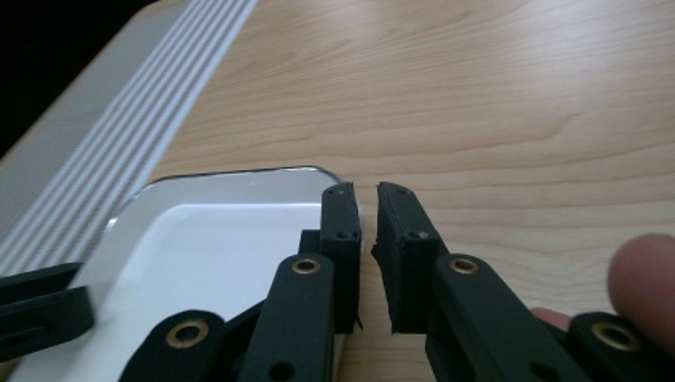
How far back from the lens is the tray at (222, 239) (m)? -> Approx. 0.182 m
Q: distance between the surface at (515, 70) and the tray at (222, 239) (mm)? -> Approx. 175 mm
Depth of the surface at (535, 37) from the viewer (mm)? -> Approx. 183 mm
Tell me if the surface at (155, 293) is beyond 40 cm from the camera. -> No
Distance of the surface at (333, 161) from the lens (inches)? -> Approx. 7.6 in
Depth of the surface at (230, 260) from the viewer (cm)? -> Approx. 17.3 cm
